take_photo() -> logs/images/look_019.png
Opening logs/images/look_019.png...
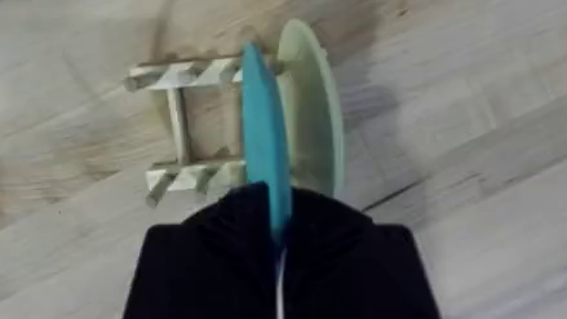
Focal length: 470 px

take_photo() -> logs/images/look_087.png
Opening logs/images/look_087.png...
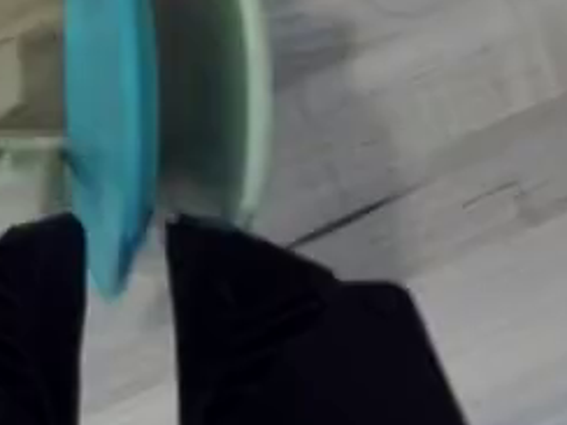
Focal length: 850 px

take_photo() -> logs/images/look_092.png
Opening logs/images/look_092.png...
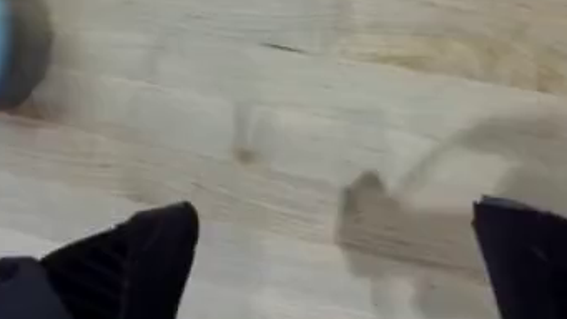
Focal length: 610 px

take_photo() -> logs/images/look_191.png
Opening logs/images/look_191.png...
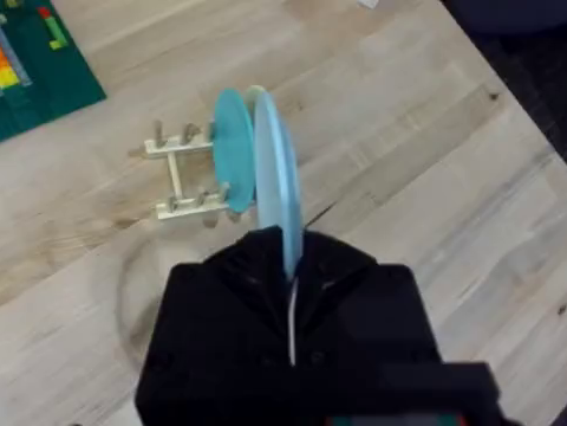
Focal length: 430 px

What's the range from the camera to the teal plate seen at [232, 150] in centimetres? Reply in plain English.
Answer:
The camera is 40.3 centimeters from the teal plate seen at [232, 150].
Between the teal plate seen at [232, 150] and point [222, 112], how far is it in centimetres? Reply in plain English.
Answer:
roughly 3.9 centimeters
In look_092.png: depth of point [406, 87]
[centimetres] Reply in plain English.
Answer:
Estimated at 42.8 centimeters.
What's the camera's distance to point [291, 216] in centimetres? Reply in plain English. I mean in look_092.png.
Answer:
About 44.8 centimeters.
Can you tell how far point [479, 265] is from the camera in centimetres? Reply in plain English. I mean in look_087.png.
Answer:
Around 35.2 centimeters.
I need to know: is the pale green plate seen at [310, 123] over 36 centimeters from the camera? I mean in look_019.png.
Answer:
No.
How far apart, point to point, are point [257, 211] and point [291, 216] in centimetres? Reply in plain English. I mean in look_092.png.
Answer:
About 2.7 centimeters apart.
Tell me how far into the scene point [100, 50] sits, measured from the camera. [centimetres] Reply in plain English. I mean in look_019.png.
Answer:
That's 30.8 centimeters.
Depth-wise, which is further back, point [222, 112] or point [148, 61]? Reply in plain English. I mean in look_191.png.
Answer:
It's point [148, 61].
